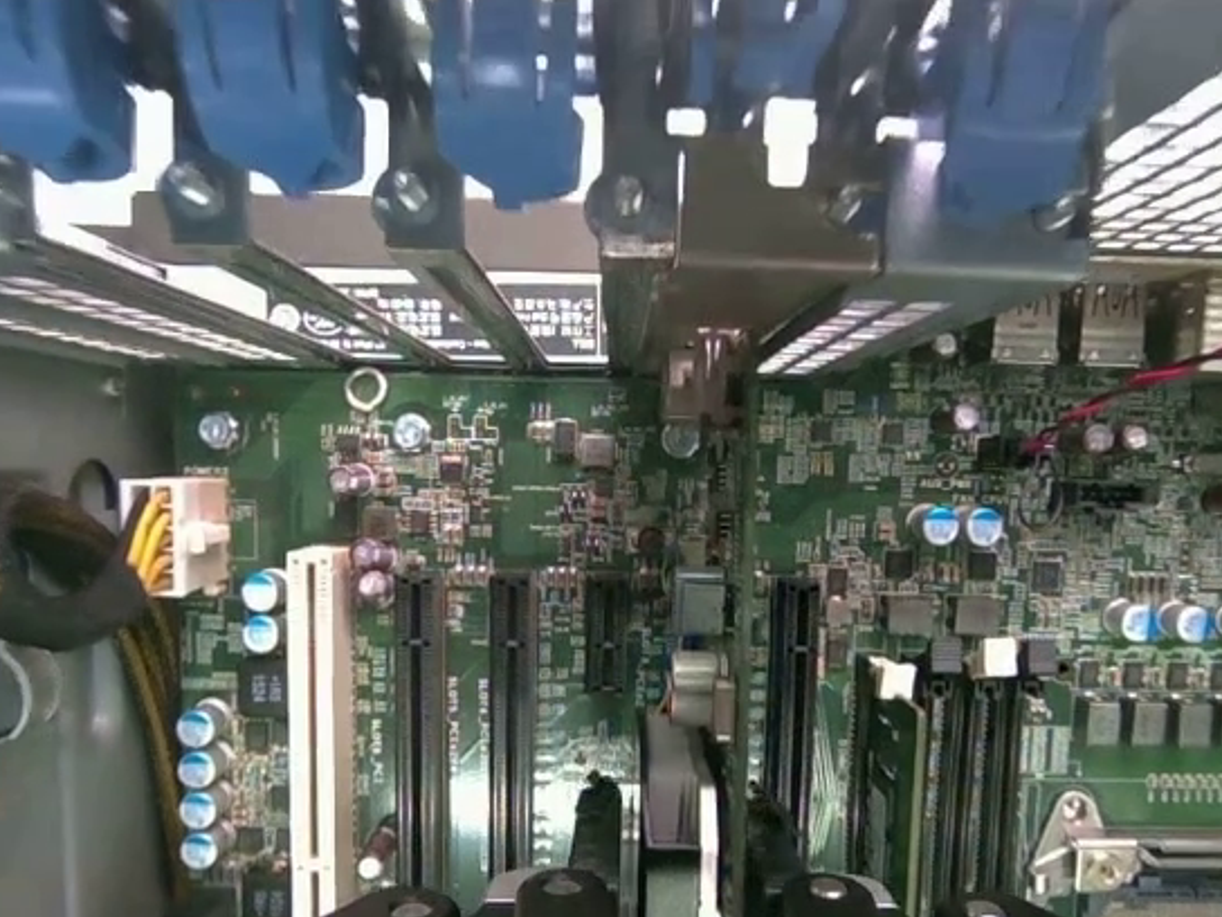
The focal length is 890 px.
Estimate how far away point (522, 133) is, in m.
0.073
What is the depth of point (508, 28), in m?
0.068
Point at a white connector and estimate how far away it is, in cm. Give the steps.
Pixel: (317, 572)
Opposite edges: (287, 738), (353, 737)
Span in pixels = sqrt((353 - 287)**2 + (738 - 737)**2) = 66 px
Actual span ~ 1.3 cm
Distance = focal length * actual span / span in pixels = 890 * 1.3 / 66 = 17.5 cm
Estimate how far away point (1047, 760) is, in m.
0.201
